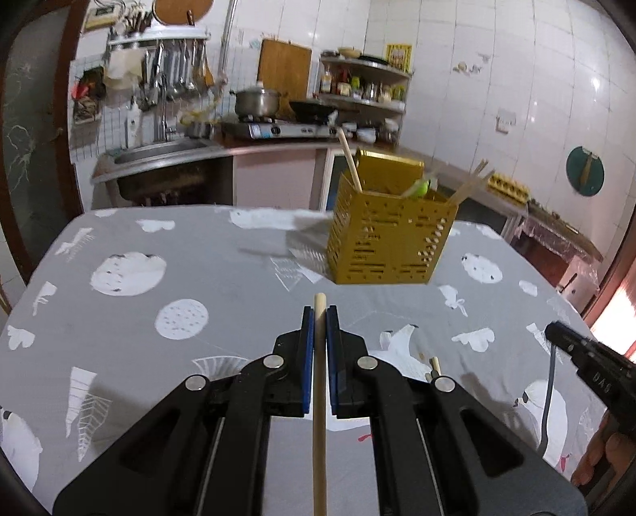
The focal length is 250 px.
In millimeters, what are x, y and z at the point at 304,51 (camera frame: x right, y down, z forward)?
(-101, -1503, 1360)

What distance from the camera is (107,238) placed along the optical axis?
310 millimetres

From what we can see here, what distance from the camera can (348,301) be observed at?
0.997 feet

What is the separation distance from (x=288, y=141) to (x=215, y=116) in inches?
22.44

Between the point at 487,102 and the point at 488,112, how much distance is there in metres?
0.080

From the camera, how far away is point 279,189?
1288 millimetres

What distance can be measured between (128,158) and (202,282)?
0.938 metres

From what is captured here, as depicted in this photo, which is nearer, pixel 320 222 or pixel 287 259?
pixel 287 259

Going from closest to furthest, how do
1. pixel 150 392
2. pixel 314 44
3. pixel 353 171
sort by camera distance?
1. pixel 150 392
2. pixel 353 171
3. pixel 314 44

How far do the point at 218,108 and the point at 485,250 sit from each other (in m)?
1.539

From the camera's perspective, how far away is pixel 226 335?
0.233 meters

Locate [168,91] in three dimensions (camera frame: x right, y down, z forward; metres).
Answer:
(-0.785, -0.865, 0.913)

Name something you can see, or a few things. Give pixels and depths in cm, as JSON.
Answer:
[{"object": "green-ended utensil", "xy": [422, 189], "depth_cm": 26.5}, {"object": "sink", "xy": [157, 151], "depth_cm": 85.0}, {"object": "grey patterned tablecloth", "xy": [165, 278], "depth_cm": 27.8}, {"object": "yellow perforated utensil holder", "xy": [386, 234], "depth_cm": 29.5}, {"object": "wooden chopstick", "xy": [319, 419], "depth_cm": 9.4}]

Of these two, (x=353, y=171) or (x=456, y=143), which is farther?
(x=456, y=143)

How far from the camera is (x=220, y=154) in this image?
0.903 m

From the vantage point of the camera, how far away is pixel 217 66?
1.063 metres

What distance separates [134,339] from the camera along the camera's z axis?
7.75 inches

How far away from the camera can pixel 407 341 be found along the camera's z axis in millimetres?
259
